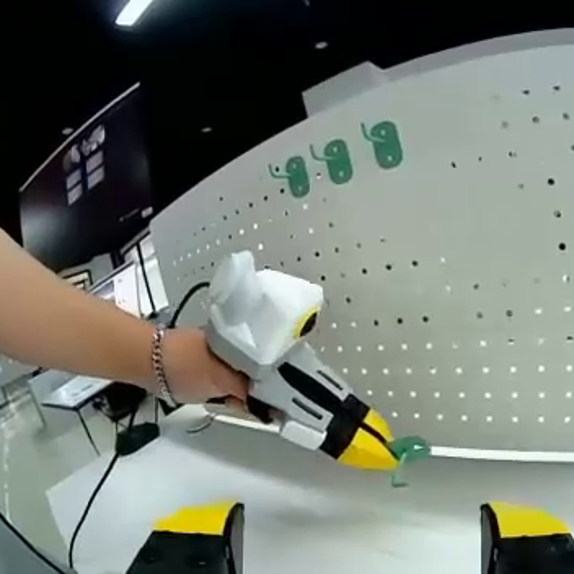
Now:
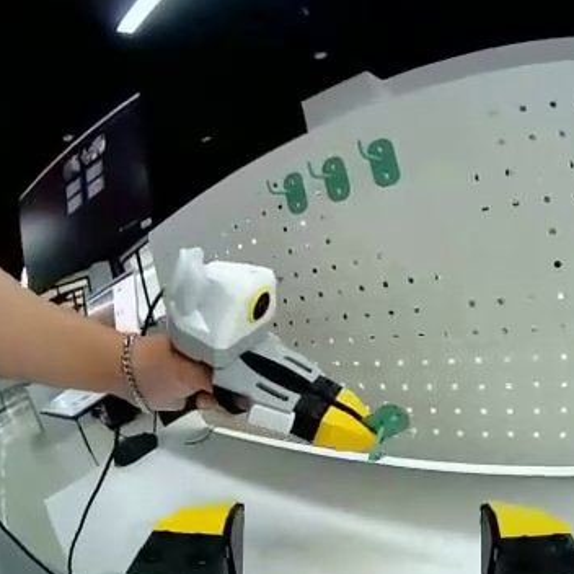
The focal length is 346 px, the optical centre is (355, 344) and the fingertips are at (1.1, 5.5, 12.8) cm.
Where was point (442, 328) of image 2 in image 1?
[446, 312]
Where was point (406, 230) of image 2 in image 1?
[410, 213]
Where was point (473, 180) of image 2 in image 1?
[477, 161]
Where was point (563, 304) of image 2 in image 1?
[567, 286]
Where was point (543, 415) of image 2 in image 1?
[548, 399]
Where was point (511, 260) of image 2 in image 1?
[515, 242]
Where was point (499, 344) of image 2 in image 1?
[504, 328]
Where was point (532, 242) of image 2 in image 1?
[536, 224]
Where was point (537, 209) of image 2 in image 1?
[541, 191]
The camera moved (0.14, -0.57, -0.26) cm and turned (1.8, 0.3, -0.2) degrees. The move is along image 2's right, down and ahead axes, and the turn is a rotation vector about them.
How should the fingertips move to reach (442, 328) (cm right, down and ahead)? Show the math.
In image 1: (446, 312)
Lens distortion: small
With the camera's turn undone = (446, 312) rotated by (-1.8, -0.3, 0.2) degrees = (444, 323)
Disparity in y = 323 - 328 = -5 px, too small to triangulate
Depth by eye ≈ 30.4 cm
Right of the camera ≈ 7.9 cm
Down from the camera ≈ -1.5 cm
Offset = (right, down, depth) - fingertips = (7.9, -1.5, 30.4) - (1.1, 5.5, 12.8) = (6.8, -7.0, 17.6) cm
Would closing now pinch that exact spot? no
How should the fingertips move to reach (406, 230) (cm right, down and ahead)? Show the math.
In image 1: (410, 213)
Lens distortion: small
With the camera's turn undone = (410, 213) rotated by (-1.8, -0.3, 0.2) degrees = (408, 226)
Disparity in y = 226 - 230 = -4 px, too small to triangulate
Depth by eye ≈ 28.9 cm
Right of the camera ≈ 4.5 cm
Down from the camera ≈ -10.0 cm
Offset = (right, down, depth) - fingertips = (4.5, -10.0, 28.9) - (1.1, 5.5, 12.8) = (3.4, -15.5, 16.1) cm
Would closing now pinch that exact spot? no
